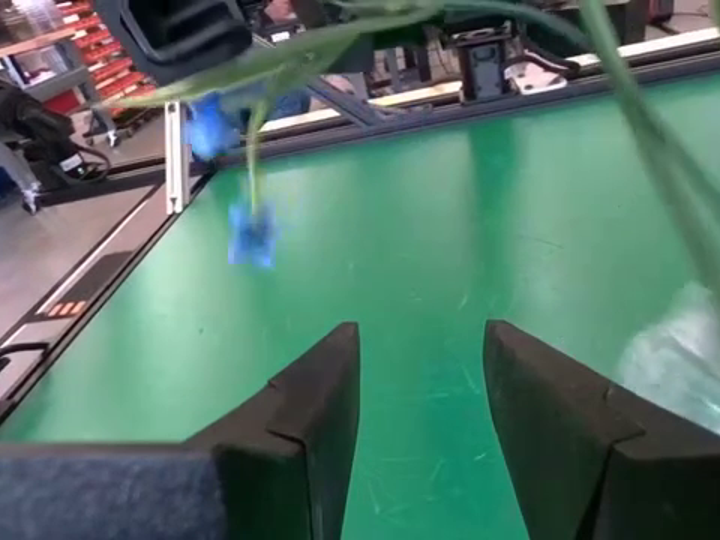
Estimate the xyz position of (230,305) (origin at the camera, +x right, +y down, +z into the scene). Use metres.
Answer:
(-0.100, 0.027, 0.376)

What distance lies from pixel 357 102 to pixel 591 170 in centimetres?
29.2

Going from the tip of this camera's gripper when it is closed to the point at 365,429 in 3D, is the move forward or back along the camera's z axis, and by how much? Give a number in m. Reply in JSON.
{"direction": "forward", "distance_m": 0.140}

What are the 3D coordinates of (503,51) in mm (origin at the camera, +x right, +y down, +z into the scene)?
(159, -241, 530)

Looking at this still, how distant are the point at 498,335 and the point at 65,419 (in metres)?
0.318

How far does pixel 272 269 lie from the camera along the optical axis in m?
0.405

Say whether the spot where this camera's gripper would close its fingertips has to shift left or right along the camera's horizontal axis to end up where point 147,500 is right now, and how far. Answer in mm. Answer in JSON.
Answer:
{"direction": "left", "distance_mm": 28}

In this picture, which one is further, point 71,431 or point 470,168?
point 470,168

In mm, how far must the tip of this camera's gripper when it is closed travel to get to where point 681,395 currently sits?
181

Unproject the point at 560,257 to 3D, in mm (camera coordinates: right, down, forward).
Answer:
(135, -9, 324)

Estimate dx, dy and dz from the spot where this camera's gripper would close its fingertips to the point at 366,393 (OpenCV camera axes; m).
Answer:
(-0.009, 0.051, 0.160)

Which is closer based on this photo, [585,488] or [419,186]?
[585,488]

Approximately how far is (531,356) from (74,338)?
0.409m

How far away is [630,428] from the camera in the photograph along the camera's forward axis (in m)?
0.060

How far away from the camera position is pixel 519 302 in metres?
0.298

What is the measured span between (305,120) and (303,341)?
0.440 meters

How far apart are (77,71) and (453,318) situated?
15.188ft

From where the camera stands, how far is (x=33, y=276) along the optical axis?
2524 mm

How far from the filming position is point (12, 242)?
9.850ft

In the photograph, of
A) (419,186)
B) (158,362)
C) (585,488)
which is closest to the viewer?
(585,488)

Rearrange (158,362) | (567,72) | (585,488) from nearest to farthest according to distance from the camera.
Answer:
(585,488) → (158,362) → (567,72)

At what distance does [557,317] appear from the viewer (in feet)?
0.917

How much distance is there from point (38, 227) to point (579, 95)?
11.349 feet

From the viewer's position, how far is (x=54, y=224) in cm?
310.1

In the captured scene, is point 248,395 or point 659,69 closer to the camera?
point 248,395

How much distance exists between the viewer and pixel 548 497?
0.075 m

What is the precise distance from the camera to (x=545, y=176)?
1.376ft
